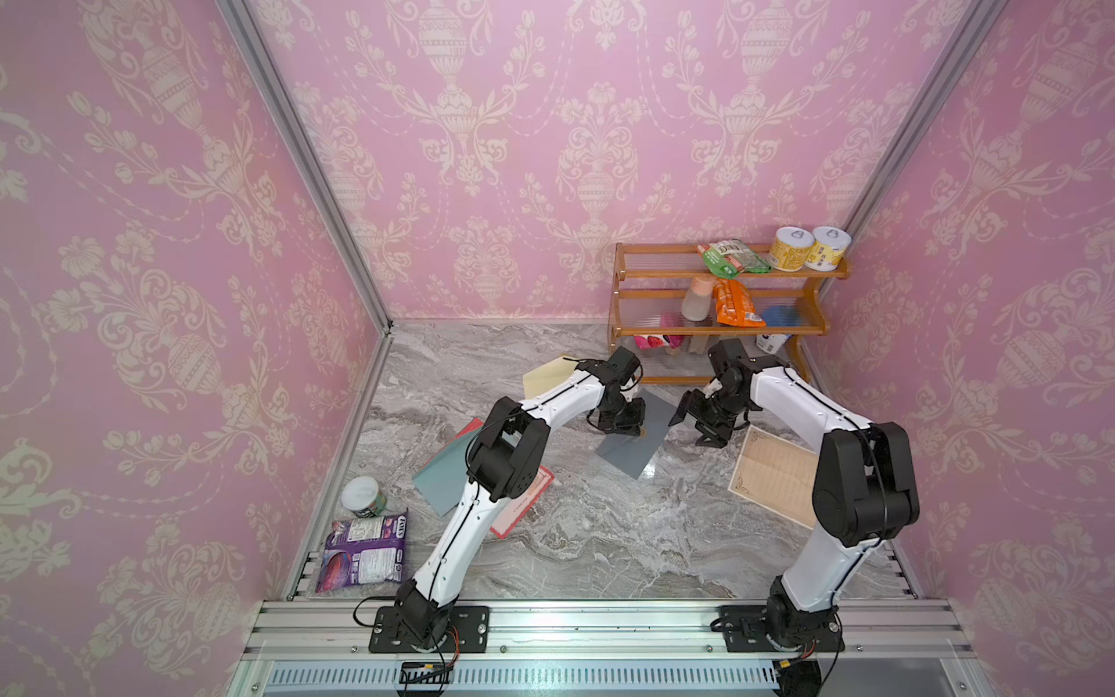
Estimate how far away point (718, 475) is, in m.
0.938
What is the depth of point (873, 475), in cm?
54.1
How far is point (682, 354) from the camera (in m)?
1.152
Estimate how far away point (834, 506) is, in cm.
50.2
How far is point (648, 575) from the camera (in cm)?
81.0
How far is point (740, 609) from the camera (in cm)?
76.6
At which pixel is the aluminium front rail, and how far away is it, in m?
(941, 657), 0.730 m
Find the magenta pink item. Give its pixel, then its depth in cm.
(641, 341), 110.4 cm
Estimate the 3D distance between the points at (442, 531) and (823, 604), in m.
0.665
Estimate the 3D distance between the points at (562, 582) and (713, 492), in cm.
36.3
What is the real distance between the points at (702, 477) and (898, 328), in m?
0.513
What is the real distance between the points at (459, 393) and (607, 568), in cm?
53.6
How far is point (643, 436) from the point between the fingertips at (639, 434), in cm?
1.2
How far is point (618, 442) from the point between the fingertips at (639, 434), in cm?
5.4
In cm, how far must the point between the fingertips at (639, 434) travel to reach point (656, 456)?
6.4
